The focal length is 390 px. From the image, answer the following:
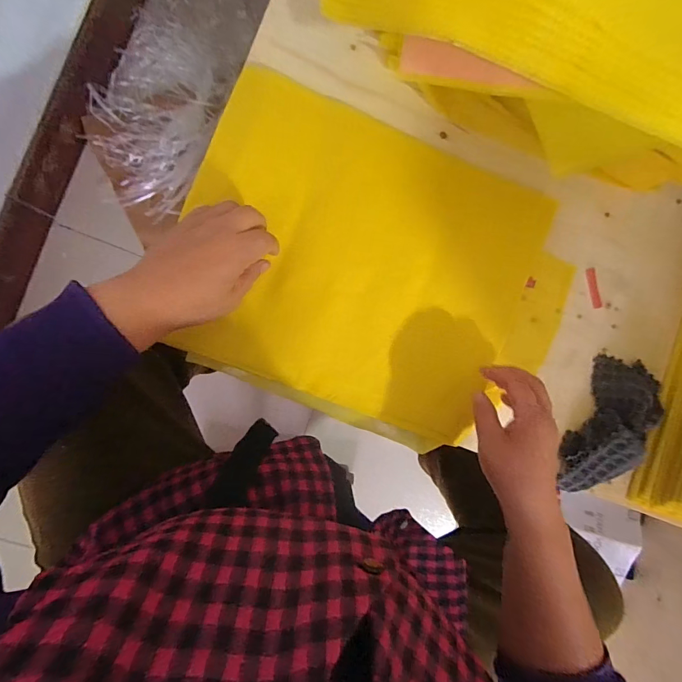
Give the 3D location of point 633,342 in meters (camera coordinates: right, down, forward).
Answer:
(0.349, 0.002, 0.462)

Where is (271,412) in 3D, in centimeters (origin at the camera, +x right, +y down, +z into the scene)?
(-14.5, 14.9, 80.6)

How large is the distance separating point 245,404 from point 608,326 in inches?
25.11

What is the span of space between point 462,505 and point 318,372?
39.6 centimetres

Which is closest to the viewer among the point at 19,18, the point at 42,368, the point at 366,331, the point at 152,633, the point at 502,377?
the point at 152,633

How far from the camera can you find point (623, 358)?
45.7 centimetres

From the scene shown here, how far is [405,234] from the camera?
408 millimetres

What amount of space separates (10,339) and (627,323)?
0.612 m

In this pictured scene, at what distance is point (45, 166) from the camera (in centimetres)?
67.0

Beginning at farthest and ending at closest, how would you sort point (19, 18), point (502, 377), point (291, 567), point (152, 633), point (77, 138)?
point (77, 138) > point (19, 18) > point (502, 377) > point (291, 567) > point (152, 633)

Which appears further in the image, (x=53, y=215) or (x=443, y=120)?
(x=53, y=215)

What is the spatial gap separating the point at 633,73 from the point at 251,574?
382 millimetres

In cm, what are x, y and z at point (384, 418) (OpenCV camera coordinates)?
(4.7, 8.3, 41.8)

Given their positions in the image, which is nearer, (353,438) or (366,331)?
(366,331)

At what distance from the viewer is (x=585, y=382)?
0.454 meters

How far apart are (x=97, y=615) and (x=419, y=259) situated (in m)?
0.371

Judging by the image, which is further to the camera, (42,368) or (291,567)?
(42,368)

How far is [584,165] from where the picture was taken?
339 millimetres

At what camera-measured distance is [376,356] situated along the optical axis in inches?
16.21

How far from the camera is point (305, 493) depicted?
1.154ft

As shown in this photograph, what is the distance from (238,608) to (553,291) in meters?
0.432

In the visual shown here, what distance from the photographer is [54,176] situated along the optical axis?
2.291 ft

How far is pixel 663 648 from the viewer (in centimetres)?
72.6
